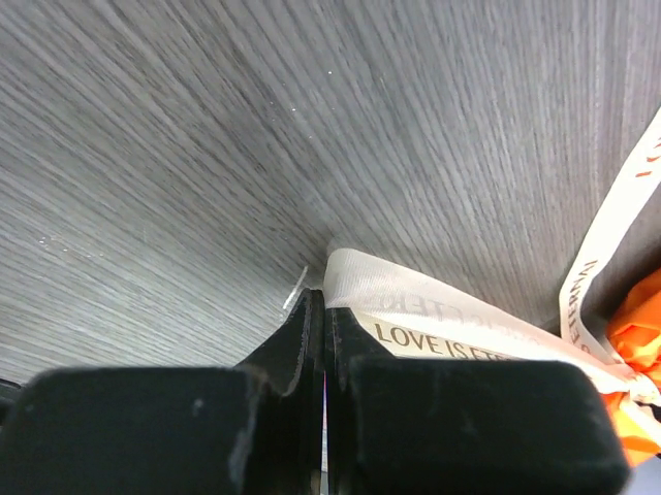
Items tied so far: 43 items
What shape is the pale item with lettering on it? A long, flat, curving strip
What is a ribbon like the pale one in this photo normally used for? Tying or decorating gifts and bouquets
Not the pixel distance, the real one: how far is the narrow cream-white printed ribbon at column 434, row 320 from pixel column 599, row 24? 113mm
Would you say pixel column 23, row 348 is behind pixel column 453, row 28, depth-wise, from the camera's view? yes
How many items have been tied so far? 43 items
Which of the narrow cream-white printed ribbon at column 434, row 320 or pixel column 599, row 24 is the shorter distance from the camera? pixel column 599, row 24
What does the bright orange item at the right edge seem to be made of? It seems to be made of a soft, wrinkled fabric.
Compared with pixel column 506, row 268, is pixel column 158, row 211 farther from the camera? no
